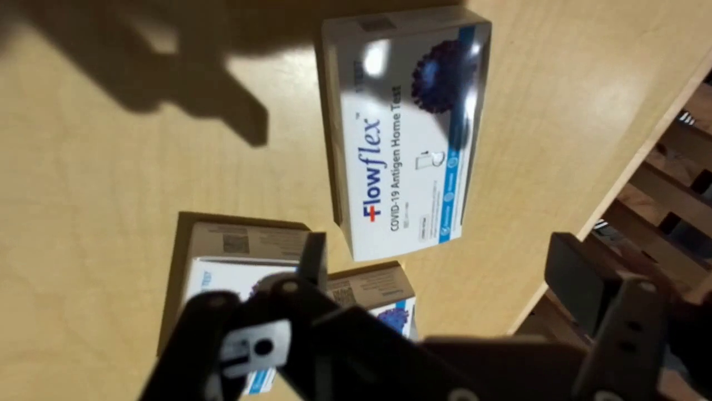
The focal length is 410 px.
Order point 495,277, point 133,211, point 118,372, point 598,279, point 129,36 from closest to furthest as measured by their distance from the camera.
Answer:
point 598,279
point 129,36
point 133,211
point 118,372
point 495,277

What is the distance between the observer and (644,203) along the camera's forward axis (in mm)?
381

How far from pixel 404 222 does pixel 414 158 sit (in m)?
0.04

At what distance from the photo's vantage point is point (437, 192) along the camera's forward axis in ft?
0.67

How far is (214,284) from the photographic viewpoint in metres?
0.21

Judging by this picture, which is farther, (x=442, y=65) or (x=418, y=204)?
(x=418, y=204)

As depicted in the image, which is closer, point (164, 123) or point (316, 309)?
point (316, 309)

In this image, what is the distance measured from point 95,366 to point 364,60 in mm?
255

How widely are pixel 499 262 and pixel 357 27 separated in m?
0.23

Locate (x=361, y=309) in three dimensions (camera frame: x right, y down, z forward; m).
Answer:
(0.001, 0.026, 0.098)

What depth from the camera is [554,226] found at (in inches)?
12.09

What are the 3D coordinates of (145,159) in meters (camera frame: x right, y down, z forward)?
(-0.098, -0.020, 0.187)

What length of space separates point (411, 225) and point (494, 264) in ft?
0.45

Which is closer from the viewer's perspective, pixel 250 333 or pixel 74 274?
pixel 250 333

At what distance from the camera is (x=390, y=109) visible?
16.7 centimetres

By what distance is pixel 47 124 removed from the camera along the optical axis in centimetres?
16.7

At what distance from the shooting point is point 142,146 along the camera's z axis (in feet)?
0.60

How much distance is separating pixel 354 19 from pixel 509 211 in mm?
176

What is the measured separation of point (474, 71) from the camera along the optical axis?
16.8cm

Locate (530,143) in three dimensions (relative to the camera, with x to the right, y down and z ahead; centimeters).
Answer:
(10.4, -3.5, 24.7)

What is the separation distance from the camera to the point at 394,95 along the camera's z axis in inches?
6.44

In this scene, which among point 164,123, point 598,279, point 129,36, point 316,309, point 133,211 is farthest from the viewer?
point 133,211

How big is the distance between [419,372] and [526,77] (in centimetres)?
18.8
